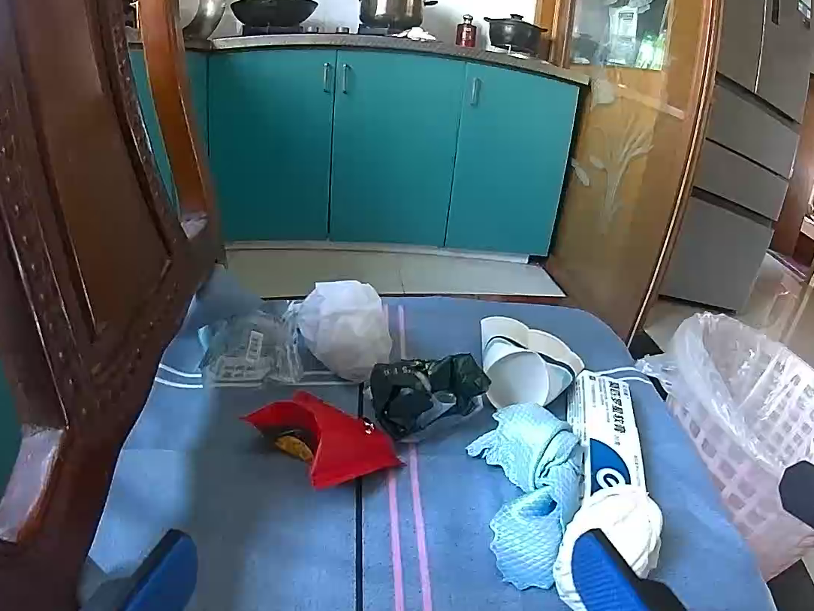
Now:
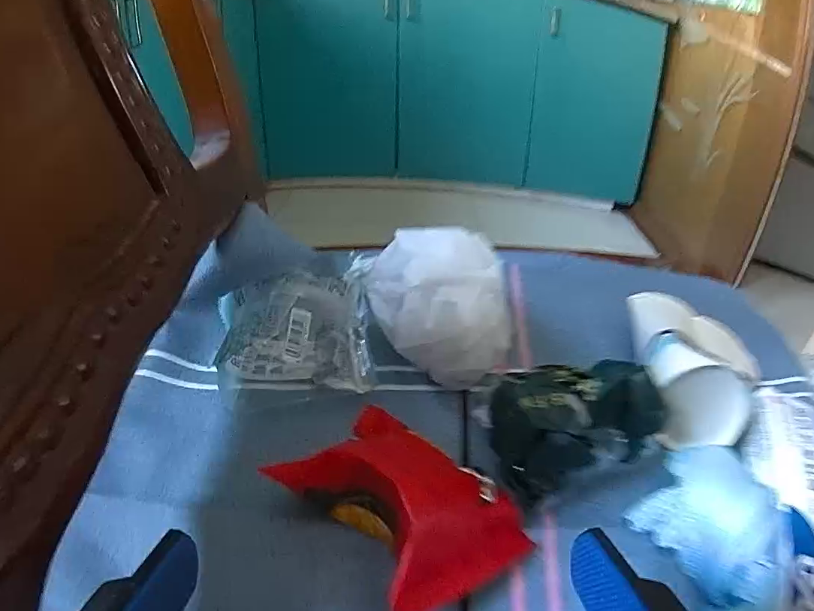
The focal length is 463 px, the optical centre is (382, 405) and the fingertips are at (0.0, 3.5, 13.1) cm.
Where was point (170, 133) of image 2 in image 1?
[175, 216]
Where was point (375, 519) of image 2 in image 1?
[302, 444]
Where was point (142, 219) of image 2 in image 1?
[159, 275]
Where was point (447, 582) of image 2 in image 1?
[344, 469]
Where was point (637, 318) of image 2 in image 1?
[482, 332]
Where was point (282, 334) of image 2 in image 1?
[243, 350]
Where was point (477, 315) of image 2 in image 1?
[364, 331]
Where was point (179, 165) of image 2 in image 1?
[180, 238]
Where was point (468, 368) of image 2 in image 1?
[361, 366]
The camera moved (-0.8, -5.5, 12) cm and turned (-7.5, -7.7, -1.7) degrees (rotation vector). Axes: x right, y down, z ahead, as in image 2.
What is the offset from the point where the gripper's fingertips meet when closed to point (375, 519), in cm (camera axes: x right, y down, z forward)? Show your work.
Match in image 1: (302, 444)
Lens distortion: small
Without the rotation = (302, 444) rotated by (7.5, 7.7, 1.7) degrees = (365, 382)
Shift in y = 382 - 519 = -137 px
Pixels from centre = 382 - 405 = -23 px
Depth = (focal length * move down - pixels from centre * move ahead) / shift = (463 * (-5.5) - (-23) * 12) / (-137) = (-2546.5 - (-276)) / (-137) = -2270.5 / (-137) = 16.6 cm
Right of the camera = (x - centre x) * depth / focal length = (375 - 382) * 16.6 / 463 = -0.3 cm
Down from the camera = (y - centre y) * depth / focal length = (519 - 405) * 16.6 / 463 = 4.1 cm
Offset = (right, down, depth) - fingertips = (-0.3, 4.1, 16.6) - (0.0, 3.5, 13.1) = (-0.3, 0.6, 3.5) cm
Between the fingers? no
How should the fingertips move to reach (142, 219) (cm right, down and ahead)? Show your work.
Match in image 1: (159, 275)
Lens distortion: large, but it has little effect on this depth
Without the rotation = (159, 275) rotated by (7.5, 7.7, 1.7) degrees = (228, 210)
Shift in x = 228 - 142 = 86 px
Pixels from centre = 228 - 382 = -154 px
Depth = (focal length * move right - pixels from centre * move ahead) / shift = (463 * (-0.8) - (-154) * 12) / 86 = (-370.4 - (-1848)) / 86 = 1477.6 / 86 = 17.2 cm
Right of the camera ≈ -10.6 cm
Down from the camera ≈ -8.2 cm
Offset = (right, down, depth) - fingertips = (-10.6, -8.2, 17.2) - (0.0, 3.5, 13.1) = (-10.6, -11.7, 4.1) cm
Between the fingers? no
